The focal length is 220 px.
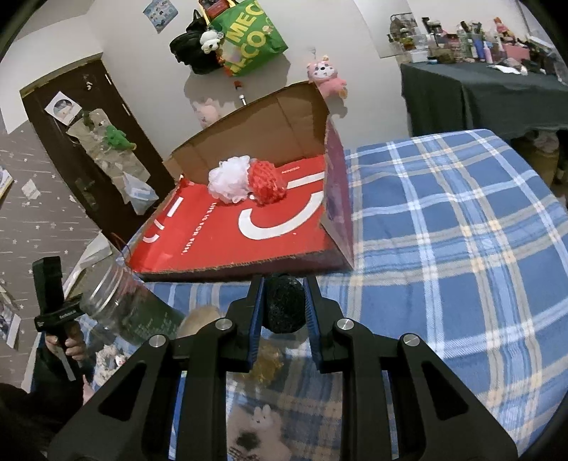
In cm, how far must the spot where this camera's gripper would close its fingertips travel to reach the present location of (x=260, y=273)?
8.4

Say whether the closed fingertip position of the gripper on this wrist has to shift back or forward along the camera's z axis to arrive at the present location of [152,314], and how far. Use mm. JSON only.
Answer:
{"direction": "forward", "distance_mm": 23}

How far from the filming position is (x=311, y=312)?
0.09 m

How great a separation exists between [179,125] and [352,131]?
1.20 m

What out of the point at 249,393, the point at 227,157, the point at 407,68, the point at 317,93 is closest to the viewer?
the point at 249,393

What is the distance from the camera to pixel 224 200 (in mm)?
391

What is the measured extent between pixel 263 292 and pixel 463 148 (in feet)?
1.07

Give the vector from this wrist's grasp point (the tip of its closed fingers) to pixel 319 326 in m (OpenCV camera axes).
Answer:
(0.013, 0.002, -0.052)

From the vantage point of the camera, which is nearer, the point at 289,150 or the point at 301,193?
the point at 301,193

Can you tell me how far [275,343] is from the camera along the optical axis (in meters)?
0.17

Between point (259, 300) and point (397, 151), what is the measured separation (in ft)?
1.02

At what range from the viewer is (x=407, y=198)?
0.707ft

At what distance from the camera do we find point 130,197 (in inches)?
48.32

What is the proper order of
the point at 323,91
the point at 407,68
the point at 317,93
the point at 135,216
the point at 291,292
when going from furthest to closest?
the point at 135,216
the point at 323,91
the point at 407,68
the point at 317,93
the point at 291,292

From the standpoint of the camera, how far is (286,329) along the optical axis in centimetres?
11.1

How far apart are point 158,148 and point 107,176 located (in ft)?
1.77

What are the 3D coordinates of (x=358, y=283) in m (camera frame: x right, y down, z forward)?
(0.065, 0.049, 0.175)

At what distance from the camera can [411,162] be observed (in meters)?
0.26

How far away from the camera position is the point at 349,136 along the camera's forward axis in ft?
3.92

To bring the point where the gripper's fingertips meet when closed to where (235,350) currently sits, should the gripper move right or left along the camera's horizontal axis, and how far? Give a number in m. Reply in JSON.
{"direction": "left", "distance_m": 0.017}

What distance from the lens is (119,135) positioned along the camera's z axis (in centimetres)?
113.0

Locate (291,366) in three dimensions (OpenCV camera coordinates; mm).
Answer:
(8, 110, 146)

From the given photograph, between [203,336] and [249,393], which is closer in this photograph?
[203,336]

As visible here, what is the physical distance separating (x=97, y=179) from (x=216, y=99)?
0.96 meters

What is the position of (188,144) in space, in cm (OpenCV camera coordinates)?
(-20.1, -17.6, 41.9)

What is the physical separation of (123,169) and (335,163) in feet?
5.16

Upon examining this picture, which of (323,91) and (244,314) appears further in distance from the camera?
(323,91)
